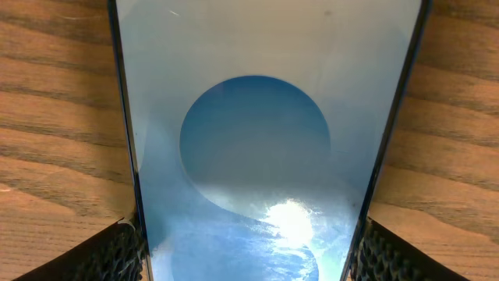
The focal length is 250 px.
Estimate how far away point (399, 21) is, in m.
0.066
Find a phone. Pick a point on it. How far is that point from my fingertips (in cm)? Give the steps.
Where the fingertips would meet: pixel (249, 230), depth: about 9.5 cm
Phone: pixel (262, 80), depth: about 7.1 cm
Forward = object depth - fingertip depth = 7.1 - 9.5 = -2.4 cm
Right of the fingertips: about 0.4 cm
Down from the fingertips: about -5.1 cm
Straight-line distance = sqrt(forward^2 + right^2 + down^2) = sqrt((-2.4)^2 + 0.4^2 + (-5.1)^2) = 5.7 cm
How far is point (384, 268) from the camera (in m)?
0.080
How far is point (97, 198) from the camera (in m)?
0.092
